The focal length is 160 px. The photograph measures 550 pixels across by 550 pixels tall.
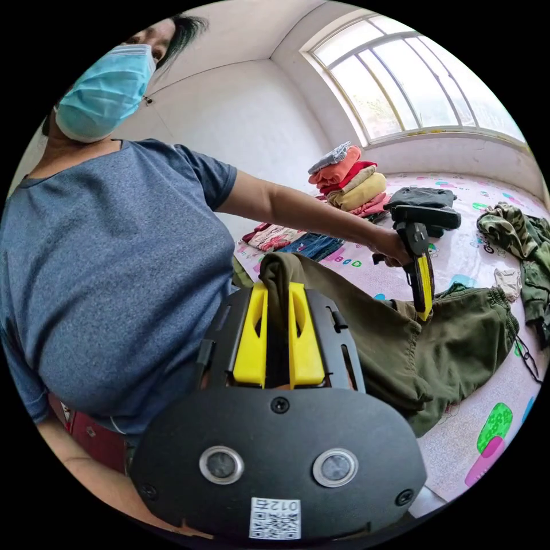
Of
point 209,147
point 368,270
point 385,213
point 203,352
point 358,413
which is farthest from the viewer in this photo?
point 209,147

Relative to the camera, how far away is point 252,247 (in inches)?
69.93

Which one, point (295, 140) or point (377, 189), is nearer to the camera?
point (377, 189)

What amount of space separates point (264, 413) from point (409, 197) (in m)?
1.048

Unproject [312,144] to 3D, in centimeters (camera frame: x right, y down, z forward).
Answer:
(62.9, -238.7, 218.0)

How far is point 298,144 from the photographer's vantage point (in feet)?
6.956

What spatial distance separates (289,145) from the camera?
2.085 meters

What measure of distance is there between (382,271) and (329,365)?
731mm

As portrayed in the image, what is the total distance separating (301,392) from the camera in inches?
1.87

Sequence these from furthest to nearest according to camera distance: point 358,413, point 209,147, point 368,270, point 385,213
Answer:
point 209,147 → point 385,213 → point 368,270 → point 358,413

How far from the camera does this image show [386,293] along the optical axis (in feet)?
1.809

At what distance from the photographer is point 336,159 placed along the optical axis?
0.809 m

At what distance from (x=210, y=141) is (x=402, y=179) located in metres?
2.676

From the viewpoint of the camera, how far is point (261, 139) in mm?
1910

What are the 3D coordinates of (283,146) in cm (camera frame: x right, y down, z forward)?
(11.6, -215.9, 206.4)

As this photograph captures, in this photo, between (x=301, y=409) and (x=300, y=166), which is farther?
(x=300, y=166)

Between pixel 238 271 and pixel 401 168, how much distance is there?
269.4cm

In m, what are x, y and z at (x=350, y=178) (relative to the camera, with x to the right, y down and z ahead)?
(0.503, -0.688, 0.892)

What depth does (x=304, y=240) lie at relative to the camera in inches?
43.69

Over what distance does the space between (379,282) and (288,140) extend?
8.938ft

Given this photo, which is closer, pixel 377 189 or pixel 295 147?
pixel 377 189

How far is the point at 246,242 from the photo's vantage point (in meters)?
2.075

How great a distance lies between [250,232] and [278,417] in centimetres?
249.5
